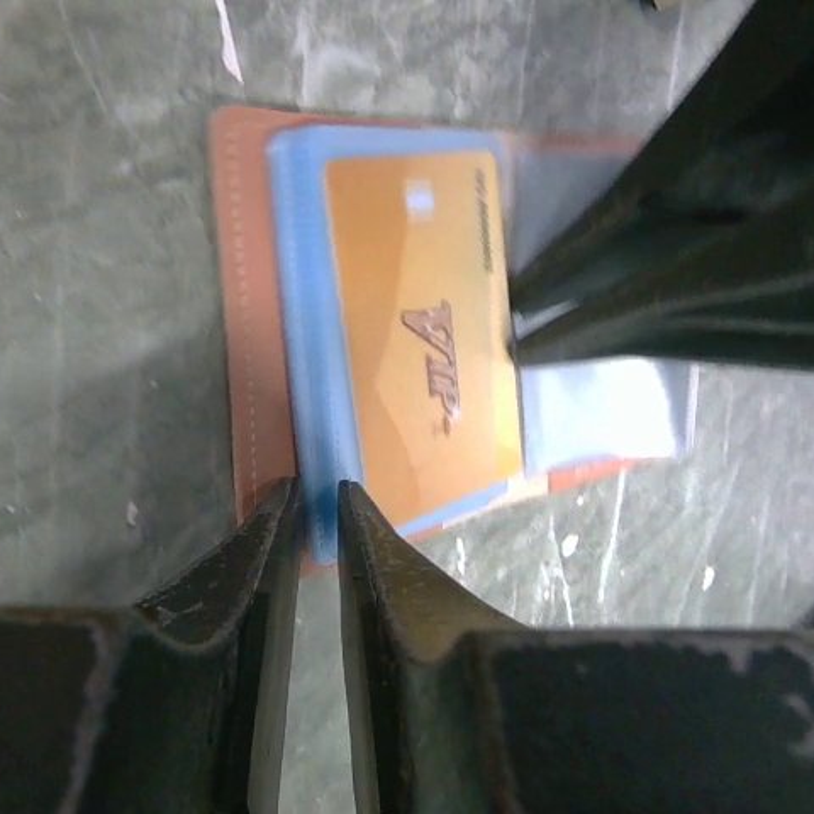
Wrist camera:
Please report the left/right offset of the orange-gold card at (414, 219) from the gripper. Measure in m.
Roughly 0.019 metres right for the orange-gold card at (414, 219).
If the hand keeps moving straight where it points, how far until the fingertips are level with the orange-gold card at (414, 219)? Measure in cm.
5.2 centimetres or so.
